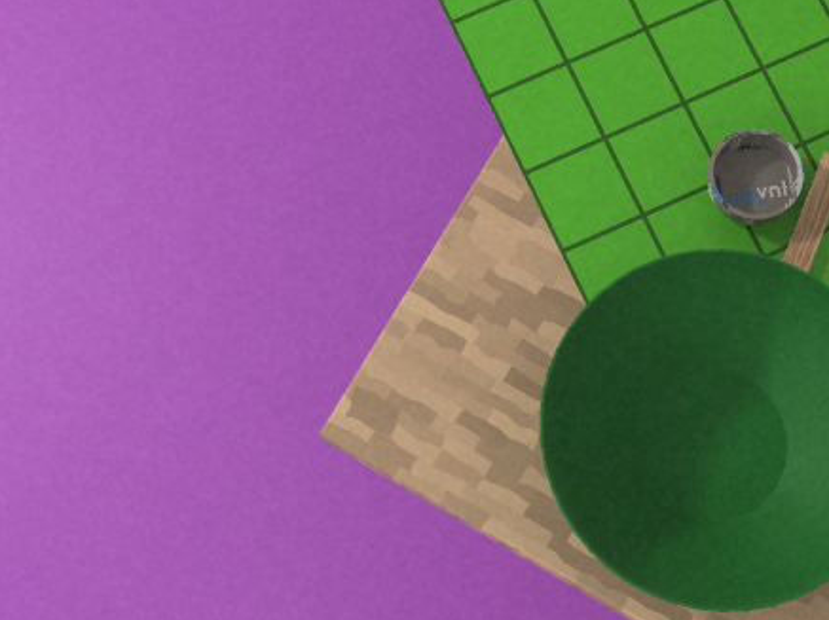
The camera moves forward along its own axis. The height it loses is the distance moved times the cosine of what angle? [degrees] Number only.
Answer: 14
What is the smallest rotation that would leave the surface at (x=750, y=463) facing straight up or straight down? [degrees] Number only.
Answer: 0
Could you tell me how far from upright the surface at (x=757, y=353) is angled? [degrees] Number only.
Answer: 53
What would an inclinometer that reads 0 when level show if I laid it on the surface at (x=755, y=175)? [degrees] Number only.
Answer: 0
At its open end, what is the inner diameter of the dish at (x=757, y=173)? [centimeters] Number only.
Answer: 5.0
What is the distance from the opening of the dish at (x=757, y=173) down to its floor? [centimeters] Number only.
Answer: 1.7
